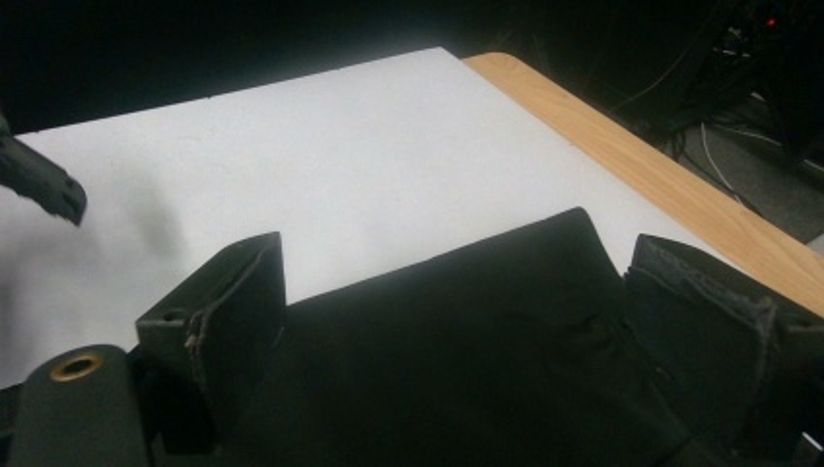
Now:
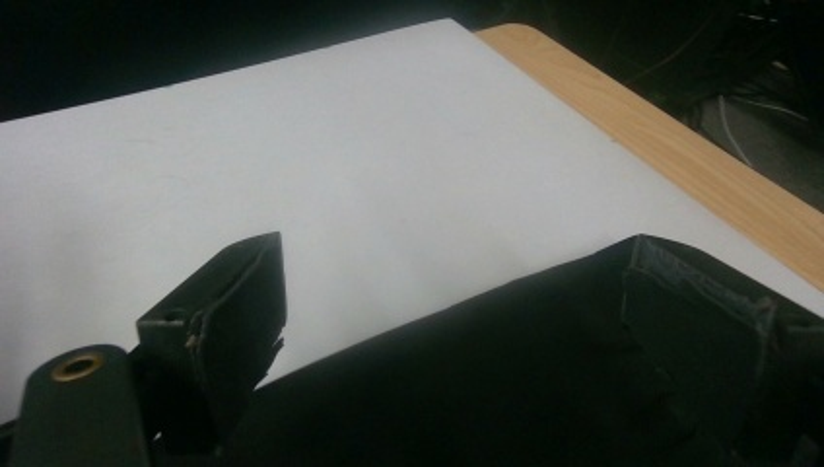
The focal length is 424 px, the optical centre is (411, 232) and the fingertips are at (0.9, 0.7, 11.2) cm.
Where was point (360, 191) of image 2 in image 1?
[366, 179]
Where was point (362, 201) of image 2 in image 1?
[367, 187]
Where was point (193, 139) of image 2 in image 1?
[231, 137]
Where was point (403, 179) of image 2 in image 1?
[399, 171]
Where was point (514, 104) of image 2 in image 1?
[490, 115]
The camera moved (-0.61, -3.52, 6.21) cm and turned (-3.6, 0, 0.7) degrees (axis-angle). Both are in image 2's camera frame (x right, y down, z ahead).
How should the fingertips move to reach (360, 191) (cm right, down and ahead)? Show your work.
Match in image 1: (366, 179)
Lens distortion: small
With the camera's turn undone = (366, 179) rotated by (3.6, 0, -0.7) degrees = (365, 152)
Parallax in y = 152 − 191 = -39 px
Pixels from centre = 152 − 232 = -80 px
Depth = (focal length × move down − pixels from centre × move ahead) ÷ parallax = (424 × (-3.52) − (-80) × 6.21) ÷ (-39) = (-1492.48 − (-496.8)) ÷ (-39) = -995.68 ÷ (-39) = 25.5 cm
Right of the camera = (x − centre x) × depth ÷ focal length = (360 − 411) × 25.5 ÷ 424 = -3.1 cm
Down from the camera = (y − centre y) × depth ÷ focal length = (191 − 232) × 25.5 ÷ 424 = -2.5 cm
Offset = (right, down, depth) − fingertips = (-3.1, -2.5, 25.5) − (0.9, 0.7, 11.2) = (-4.0, -3.2, 14.3) cm
Is that point where the fingertips would close? no
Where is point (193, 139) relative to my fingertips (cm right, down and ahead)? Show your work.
Match in image 1: (231, 137)
Lens distortion: small
With the camera's turn undone = (231, 137) rotated by (3.6, 0, -0.7) degrees = (227, 111)
Parallax in x = 227 − 193 = 34 px
Pixels from centre = 227 − 411 = -184 px
Depth = (focal length × move right − pixels from centre × move ahead) ÷ parallax = (424 × (-0.61) − (-184) × 6.21) ÷ 34 = (-258.64 − (-1142.64)) ÷ 34 = 884 ÷ 34 = 26.0 cm
Right of the camera = (x − centre x) × depth ÷ focal length = (193 − 411) × 26.0 ÷ 424 = -13.4 cm
Down from the camera = (y − centre y) × depth ÷ focal length = (139 − 232) × 26.0 ÷ 424 = -5.7 cm
Offset = (right, down, depth) − fingertips = (-13.4, -5.7, 26.0) − (0.9, 0.7, 11.2) = (-14.3, -6.4, 14.8) cm
Is that point where the fingertips would close? no
